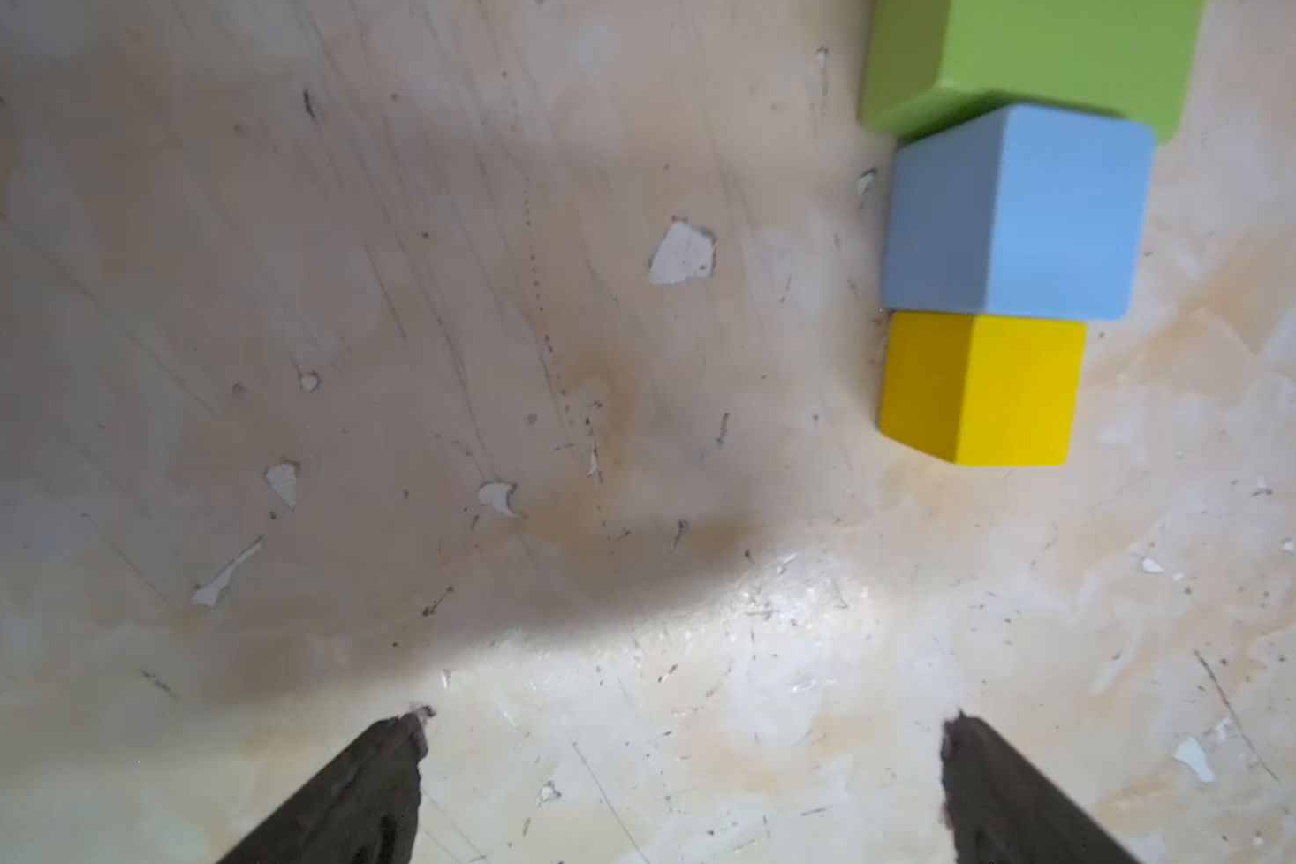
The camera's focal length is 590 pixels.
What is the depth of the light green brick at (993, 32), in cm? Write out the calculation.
True size ≈ 5.4 cm
Opposite edges: (875, 13), (1191, 64)
Size in the image = √((1191 - 875)² + (64 - 13)²) = 320 px
Distance from the camera = focal length · true size / size in the image = 590 · 5.4 / 320 = 10.0 cm
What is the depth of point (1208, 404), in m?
0.150
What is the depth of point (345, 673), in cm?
11.0
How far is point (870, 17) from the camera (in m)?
0.111
